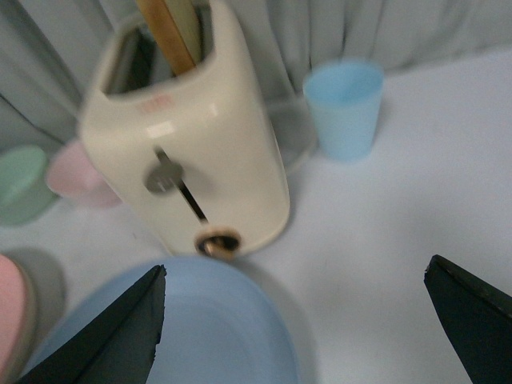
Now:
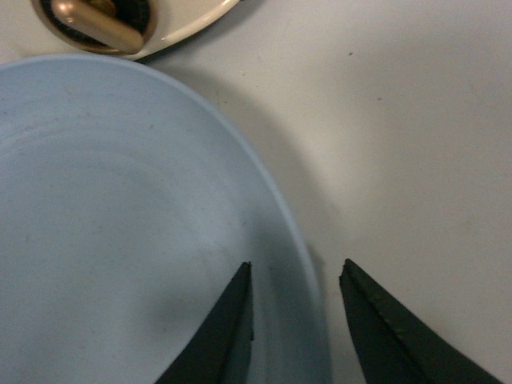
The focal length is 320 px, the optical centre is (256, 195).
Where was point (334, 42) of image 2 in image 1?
[319, 257]
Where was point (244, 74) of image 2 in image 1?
[275, 268]
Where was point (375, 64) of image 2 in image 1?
[338, 270]
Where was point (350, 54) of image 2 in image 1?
[327, 263]
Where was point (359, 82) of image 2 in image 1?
[330, 279]
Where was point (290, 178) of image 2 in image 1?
[294, 326]
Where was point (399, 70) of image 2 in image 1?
[349, 275]
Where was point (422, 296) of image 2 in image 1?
out of view
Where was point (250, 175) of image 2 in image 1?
[275, 324]
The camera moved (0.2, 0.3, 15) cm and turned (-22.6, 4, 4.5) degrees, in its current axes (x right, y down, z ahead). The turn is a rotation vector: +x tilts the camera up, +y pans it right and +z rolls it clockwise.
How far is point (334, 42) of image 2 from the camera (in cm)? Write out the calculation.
Match in image 1: (319, 257)
Lens distortion: small
Corrected for the turn = (319, 257) rotated by (22.6, -4, -4.5) degrees = (296, 125)
Disparity in y = 125 − 42 = 83 px
Pixels from centre = 125 − 195 = -70 px
Depth = (focal length × move down − pixels from centre × move ahead) / disparity = (320 × 0.3 − (-70) × 15) / 83 = (96 − (-1050)) / 83 = 1146 / 83 = 13.8 cm
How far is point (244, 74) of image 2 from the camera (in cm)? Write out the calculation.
Match in image 1: (275, 268)
Lens distortion: small
Corrected for the turn = (275, 268) rotated by (22.6, -4, -4.5) degrees = (253, 139)
Disparity in y = 139 − 74 = 65 px
Pixels from centre = 139 − 195 = -56 px
Depth = (focal length × move down − pixels from centre × move ahead) / disparity = (320 × 0.3 − (-56) × 15) / 65 = (96 − (-840)) / 65 = 936 / 65 = 14.4 cm
